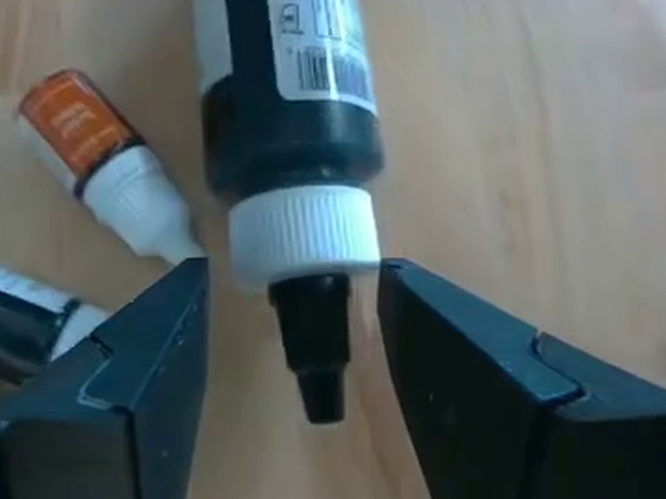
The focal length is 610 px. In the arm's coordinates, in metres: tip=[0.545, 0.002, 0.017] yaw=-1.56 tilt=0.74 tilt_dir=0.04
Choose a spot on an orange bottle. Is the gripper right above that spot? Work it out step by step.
Orange bottle: pixel (95, 153)
Spot straight below the gripper: (307, 293)
Offset right in the picture ~ -0.041 m
Offset up in the picture ~ 0.026 m
Picture right, in the arm's axes = (cos(yaw), sin(yaw)) = (cos(-1.56), sin(-1.56)) = (0.011, -1.000)
Picture up, in the arm's axes = (-sin(yaw), cos(yaw)) = (1.000, 0.011)
Move = offset right * picture right + offset up * picture up = -0.041 * (0.011, -1.000) + 0.026 * (1.000, 0.011) = (0.026, 0.041) m
New position = tip + move = (0.545, 0.002) + (0.026, 0.041) = (0.571, 0.043) m
Length of the move = sqrt(0.026**2 + 0.041**2) = 0.049 m
Lined up (within 0.02 m)? 0.049 >= 0.02, so no
